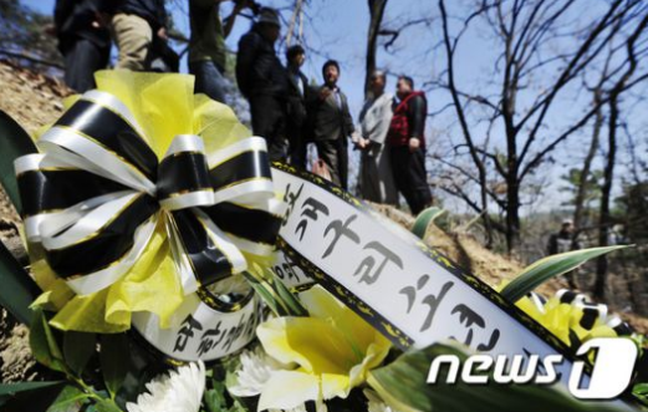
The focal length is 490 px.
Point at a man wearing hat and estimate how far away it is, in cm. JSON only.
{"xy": [264, 82], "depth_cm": 480.4}
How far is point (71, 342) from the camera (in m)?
0.772
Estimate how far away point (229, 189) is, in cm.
81.8
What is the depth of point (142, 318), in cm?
81.0
